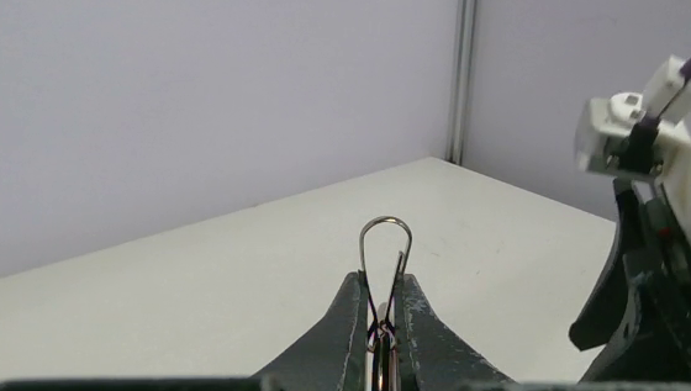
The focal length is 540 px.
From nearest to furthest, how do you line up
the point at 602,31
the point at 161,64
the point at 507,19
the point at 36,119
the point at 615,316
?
the point at 615,316
the point at 36,119
the point at 161,64
the point at 602,31
the point at 507,19

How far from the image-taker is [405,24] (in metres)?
0.910

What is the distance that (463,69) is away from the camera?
100.3 cm

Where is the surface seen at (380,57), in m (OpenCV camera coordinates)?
(0.061, -0.232, 0.908)

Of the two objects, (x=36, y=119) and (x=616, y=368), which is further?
(x=36, y=119)

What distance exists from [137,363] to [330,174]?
1.592ft

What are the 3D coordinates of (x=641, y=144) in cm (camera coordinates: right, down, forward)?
(13.0, -2.3, 22.5)

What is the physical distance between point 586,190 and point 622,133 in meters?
0.707

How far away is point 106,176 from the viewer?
2.355 feet

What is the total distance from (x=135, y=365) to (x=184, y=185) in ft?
1.037

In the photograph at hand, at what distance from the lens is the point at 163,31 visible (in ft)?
2.273

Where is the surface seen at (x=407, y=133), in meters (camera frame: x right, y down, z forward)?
(0.120, -0.116, 1.011)

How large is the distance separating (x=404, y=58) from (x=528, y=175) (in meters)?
0.308

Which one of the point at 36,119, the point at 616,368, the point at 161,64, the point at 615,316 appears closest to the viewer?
the point at 616,368

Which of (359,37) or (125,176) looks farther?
(359,37)

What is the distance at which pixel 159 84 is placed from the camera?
71.5cm

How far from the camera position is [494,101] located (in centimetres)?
97.6

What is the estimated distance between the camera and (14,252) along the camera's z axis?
684mm

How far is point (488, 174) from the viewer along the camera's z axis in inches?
40.47

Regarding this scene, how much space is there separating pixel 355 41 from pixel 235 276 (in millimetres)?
426

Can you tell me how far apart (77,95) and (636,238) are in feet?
2.058

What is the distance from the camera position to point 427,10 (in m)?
0.929

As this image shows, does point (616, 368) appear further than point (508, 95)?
No
